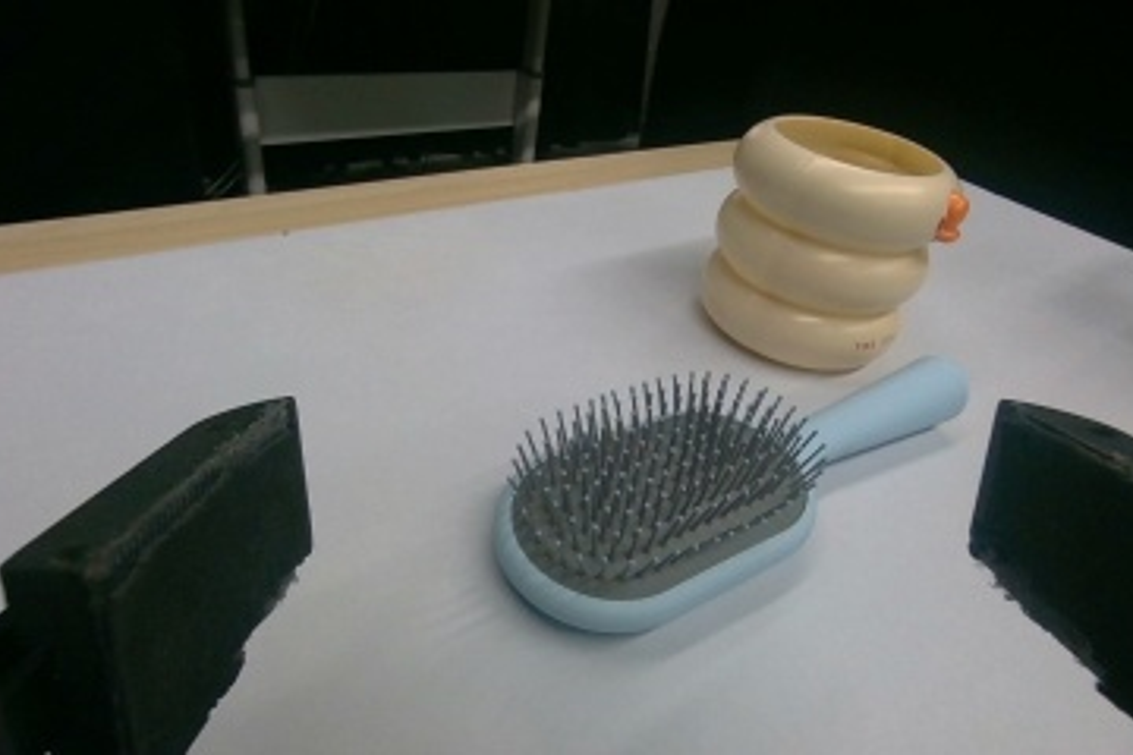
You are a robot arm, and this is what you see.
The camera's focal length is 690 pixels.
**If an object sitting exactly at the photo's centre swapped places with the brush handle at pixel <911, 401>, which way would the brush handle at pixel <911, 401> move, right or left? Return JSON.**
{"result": "left"}

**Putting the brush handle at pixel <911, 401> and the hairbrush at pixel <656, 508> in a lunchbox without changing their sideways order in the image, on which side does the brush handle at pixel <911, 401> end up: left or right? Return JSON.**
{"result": "right"}

